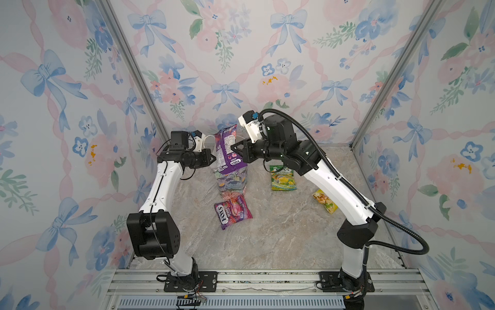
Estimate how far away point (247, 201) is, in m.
0.980
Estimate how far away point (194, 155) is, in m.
0.719
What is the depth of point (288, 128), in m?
0.482
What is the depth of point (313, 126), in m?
1.169
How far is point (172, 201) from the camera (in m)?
0.517
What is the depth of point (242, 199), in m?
0.957
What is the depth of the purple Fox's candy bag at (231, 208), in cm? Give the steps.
Endpoints: (217, 213), (245, 202)
Physical size ≈ 14.2 cm
Apparent size = √((245 − 217)² + (213 − 202)²) = 30 px
Focal length ≈ 190 px
Depth = focal length × physical size / apparent size = 190 × 14.2 / 30 = 89.9 cm
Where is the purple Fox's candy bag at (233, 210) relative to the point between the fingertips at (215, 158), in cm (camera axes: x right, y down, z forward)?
7.8, 24.2, 6.3
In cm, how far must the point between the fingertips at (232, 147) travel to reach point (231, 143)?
1.2
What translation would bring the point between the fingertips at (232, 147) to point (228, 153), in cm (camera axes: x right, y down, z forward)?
-1.6, 2.2, 1.8
